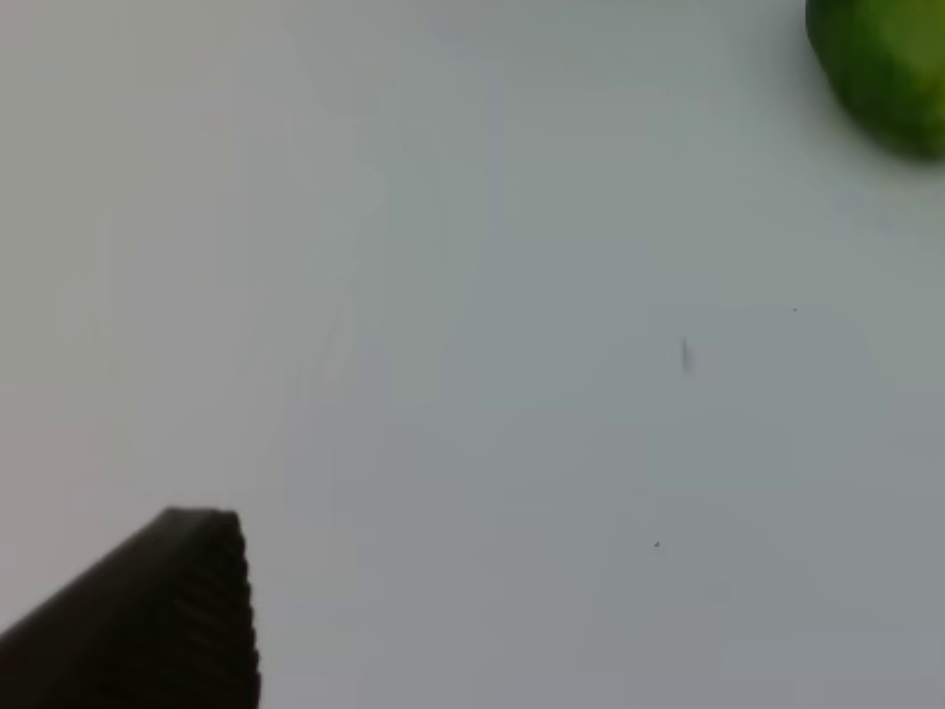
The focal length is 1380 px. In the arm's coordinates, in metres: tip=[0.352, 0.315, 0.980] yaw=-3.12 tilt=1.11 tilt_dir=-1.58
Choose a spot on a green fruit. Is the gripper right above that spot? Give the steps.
Green fruit: pixel (911, 35)
Where the gripper would land: below the image
Error right in the image ≈ 0.091 m
Error up in the image ≈ 0.267 m
Image right, in the arm's axes = (cos(yaw), sin(yaw)) = (cos(-3.12), sin(-3.12)) = (-1.000, -0.022)
Image up, in the arm's axes = (-sin(yaw), cos(yaw)) = (0.022, -1.000)
Move = error right × image right + error up × image up = 0.091 × (-1.000, -0.022) + 0.267 × (0.022, -1.000) = (-0.085, -0.269) m
Goal = tip + move = (0.352, 0.315) + (-0.085, -0.269) = (0.267, 0.046) m
Distance to move = √((-0.085)² + (-0.269)²) = 0.282 m
Lined up (within 0.02 m)? 0.282 ≥ 0.02, so no
